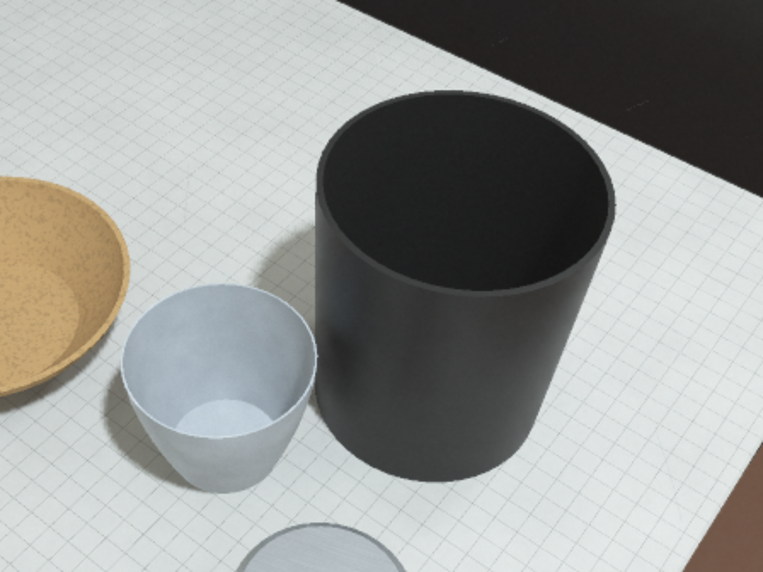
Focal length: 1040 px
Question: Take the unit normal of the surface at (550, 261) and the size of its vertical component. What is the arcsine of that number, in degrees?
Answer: 2 deg

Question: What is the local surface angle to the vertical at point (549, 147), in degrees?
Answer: 1 deg

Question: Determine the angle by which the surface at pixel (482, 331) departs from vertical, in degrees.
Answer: 1 deg

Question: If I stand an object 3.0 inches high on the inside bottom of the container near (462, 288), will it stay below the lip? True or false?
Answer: true

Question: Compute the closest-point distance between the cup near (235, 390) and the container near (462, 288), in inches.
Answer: 0.3 inches

